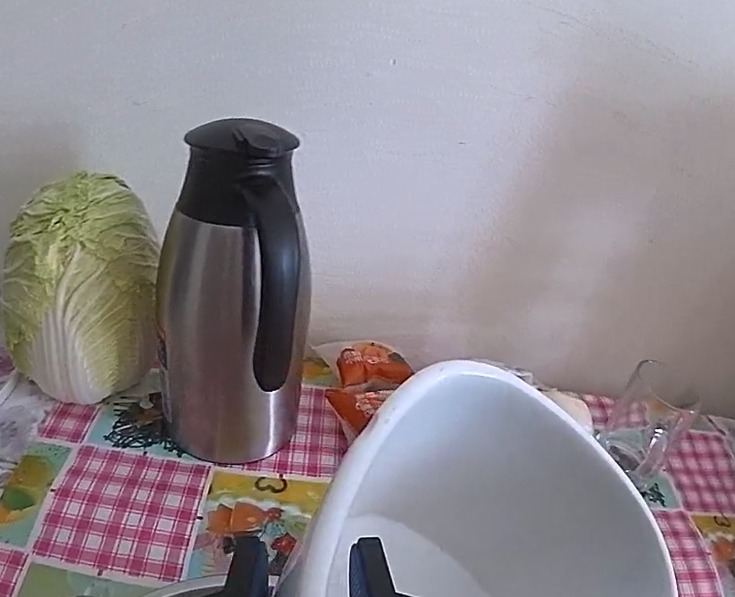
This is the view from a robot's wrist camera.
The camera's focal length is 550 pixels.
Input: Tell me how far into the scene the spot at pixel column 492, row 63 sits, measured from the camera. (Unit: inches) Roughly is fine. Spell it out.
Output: nineteen inches
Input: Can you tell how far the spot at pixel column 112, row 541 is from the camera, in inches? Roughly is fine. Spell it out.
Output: fourteen inches
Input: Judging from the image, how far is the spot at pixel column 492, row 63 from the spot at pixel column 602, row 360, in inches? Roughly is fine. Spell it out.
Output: sixteen inches
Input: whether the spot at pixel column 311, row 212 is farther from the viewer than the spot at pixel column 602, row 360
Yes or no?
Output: no
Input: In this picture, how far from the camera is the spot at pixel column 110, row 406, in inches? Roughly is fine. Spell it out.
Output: nineteen inches
